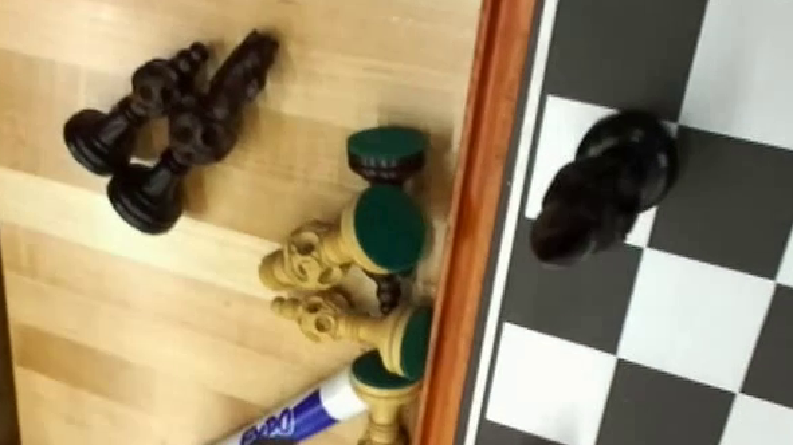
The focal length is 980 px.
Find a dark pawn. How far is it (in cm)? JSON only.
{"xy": [611, 184], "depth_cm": 24.9}
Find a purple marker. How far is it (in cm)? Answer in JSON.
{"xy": [330, 401], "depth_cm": 38.7}
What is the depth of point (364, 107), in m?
0.348
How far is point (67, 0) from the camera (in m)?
0.384
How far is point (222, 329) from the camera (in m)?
0.422
